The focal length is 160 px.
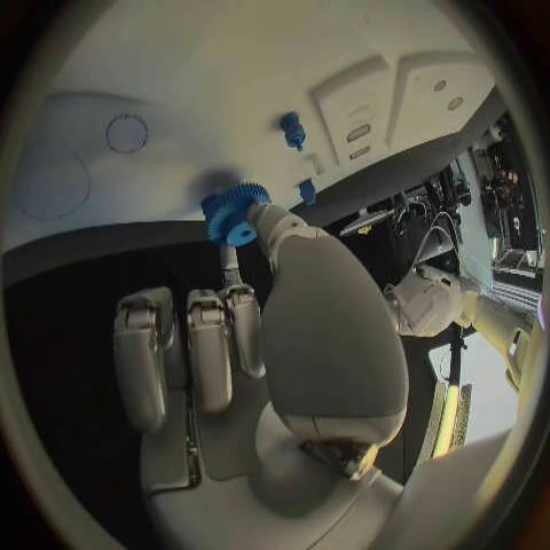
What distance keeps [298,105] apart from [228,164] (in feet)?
0.21

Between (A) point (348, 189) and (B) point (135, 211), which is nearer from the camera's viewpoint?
(B) point (135, 211)

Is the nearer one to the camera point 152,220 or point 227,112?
point 227,112

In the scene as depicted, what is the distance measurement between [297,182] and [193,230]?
0.16 m

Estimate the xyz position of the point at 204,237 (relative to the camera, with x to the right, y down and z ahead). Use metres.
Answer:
(-0.118, -0.053, 0.260)

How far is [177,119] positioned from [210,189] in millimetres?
76

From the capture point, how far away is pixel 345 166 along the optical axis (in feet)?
0.57

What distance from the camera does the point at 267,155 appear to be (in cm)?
11.9

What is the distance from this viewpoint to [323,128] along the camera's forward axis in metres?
0.10

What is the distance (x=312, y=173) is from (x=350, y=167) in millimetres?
63

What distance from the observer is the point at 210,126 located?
73 millimetres

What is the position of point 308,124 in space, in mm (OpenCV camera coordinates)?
(29, -93, 96)

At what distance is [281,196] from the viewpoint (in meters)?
0.21

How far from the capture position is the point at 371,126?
3.83 inches

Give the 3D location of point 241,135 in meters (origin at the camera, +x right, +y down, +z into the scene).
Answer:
(-0.020, -0.077, 0.090)

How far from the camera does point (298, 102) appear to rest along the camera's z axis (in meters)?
0.07

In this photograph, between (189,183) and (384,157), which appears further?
(384,157)

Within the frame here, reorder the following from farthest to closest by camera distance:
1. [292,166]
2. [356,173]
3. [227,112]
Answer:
[356,173]
[292,166]
[227,112]

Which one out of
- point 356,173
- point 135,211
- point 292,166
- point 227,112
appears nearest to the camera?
point 227,112

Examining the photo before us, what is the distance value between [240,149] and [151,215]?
10.3 cm

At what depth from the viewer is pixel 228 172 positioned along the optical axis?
4.81 inches

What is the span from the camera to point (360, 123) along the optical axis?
0.09 metres

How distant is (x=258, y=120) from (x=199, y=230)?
0.18m
